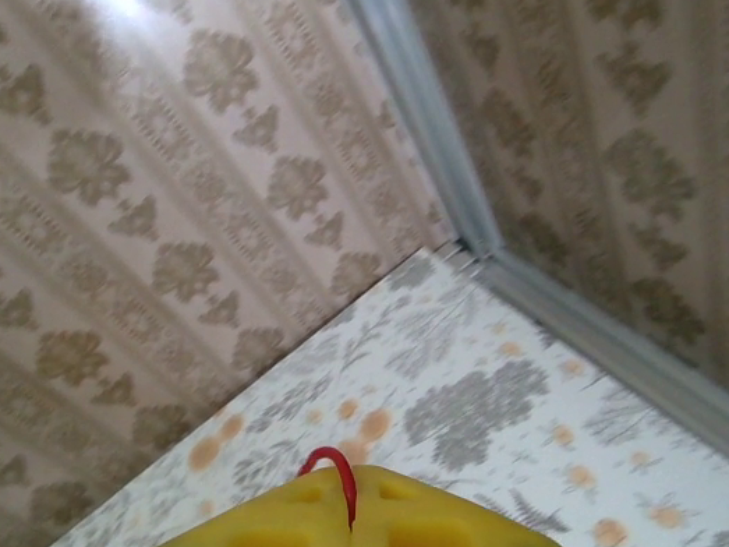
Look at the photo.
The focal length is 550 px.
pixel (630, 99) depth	32.2 centimetres.
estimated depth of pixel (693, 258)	36.7 centimetres.
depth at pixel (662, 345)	47.7 centimetres.
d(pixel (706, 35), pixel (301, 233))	40.0 centimetres.
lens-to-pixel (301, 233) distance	58.0 centimetres.
